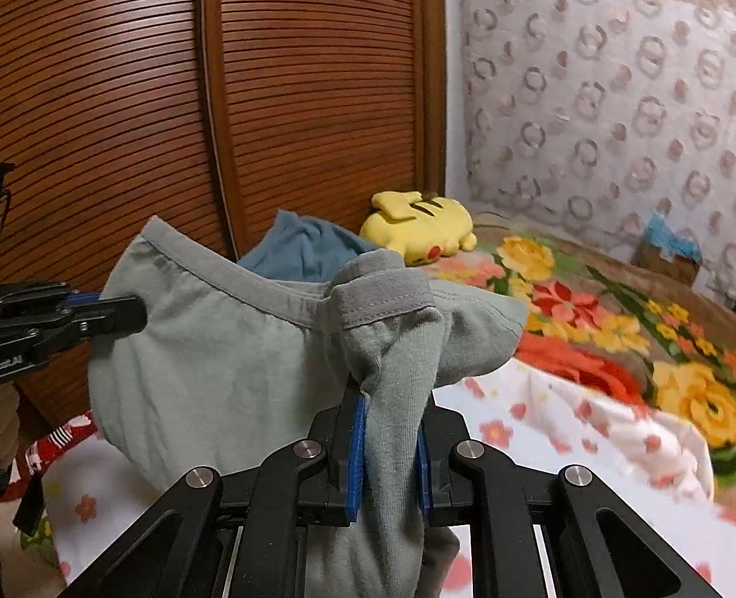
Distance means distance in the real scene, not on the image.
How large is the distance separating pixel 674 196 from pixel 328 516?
1.928 meters

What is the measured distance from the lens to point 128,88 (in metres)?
0.522

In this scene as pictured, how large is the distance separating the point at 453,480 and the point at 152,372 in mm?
162

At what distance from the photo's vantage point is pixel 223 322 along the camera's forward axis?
0.569 feet

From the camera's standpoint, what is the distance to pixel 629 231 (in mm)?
1470

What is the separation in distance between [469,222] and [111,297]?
1.103 m

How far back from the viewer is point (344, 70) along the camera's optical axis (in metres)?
0.840

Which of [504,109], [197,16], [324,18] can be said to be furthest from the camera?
[504,109]

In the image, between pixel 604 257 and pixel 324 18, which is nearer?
pixel 324 18

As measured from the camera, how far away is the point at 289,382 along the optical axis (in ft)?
0.511

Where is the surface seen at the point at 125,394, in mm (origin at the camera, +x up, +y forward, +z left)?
(-52, 161, 133)

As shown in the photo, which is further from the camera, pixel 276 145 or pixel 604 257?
pixel 604 257

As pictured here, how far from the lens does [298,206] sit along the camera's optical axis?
3.050 ft

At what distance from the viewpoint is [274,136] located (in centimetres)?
79.5

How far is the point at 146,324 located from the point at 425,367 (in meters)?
0.158

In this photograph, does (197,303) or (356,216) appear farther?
(356,216)

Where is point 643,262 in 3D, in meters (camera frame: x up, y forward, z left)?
(0.161, 1.283, -1.240)

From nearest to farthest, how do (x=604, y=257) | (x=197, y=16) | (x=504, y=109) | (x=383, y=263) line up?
(x=383, y=263) < (x=197, y=16) < (x=604, y=257) < (x=504, y=109)

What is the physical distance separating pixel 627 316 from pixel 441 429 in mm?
1008

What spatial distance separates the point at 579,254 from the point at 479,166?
3.730ft

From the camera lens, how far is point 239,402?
0.520 feet

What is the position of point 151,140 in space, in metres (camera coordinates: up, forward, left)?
(0.333, 0.618, 0.470)

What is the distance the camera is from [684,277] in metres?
1.129
